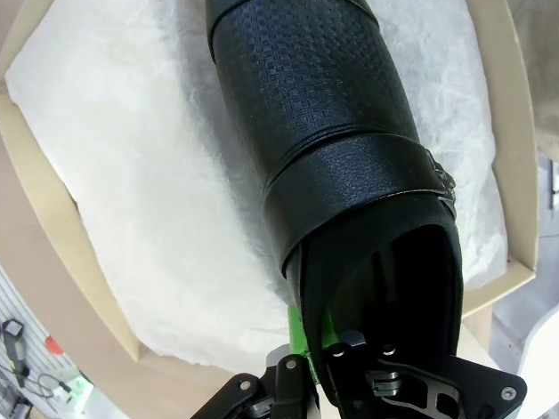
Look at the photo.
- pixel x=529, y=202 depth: 0.203 m
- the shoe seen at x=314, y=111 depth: 0.103 m
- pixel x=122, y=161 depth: 0.213 m
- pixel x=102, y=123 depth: 0.203 m
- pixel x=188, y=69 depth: 0.152 m
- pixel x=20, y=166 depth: 0.234 m
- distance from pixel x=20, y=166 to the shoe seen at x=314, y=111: 0.288 m
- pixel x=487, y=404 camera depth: 0.064 m
